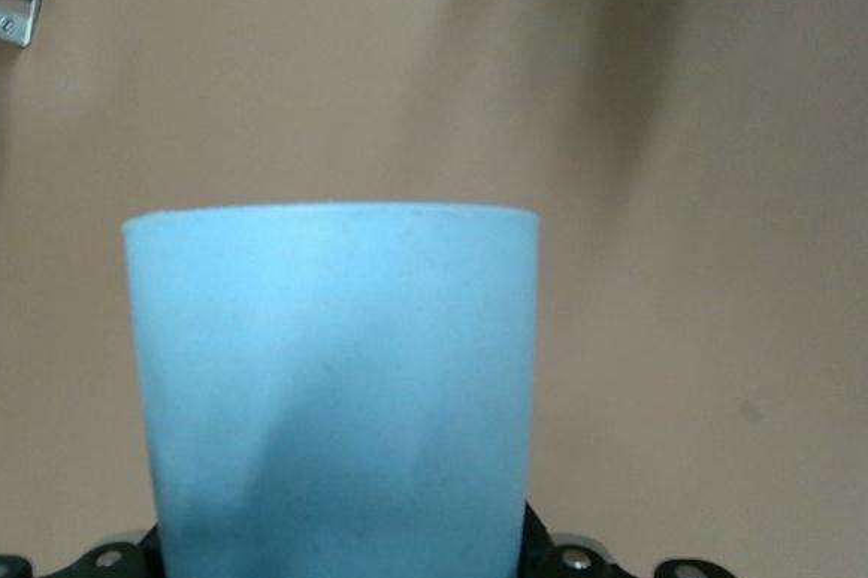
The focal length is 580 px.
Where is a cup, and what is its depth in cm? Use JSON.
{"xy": [335, 350], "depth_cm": 8.9}
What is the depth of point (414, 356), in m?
0.092
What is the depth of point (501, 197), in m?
0.438
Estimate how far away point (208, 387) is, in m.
0.094
